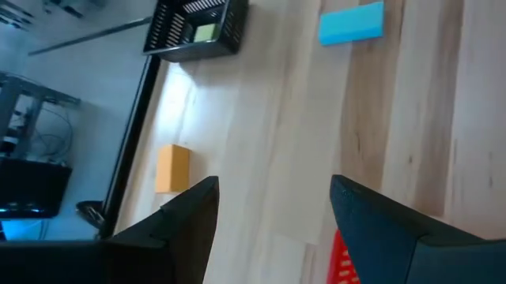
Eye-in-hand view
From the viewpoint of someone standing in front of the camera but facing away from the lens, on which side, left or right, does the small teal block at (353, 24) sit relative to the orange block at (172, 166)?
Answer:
Right.
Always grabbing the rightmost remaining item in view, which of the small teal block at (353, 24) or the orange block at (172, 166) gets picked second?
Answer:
The orange block.
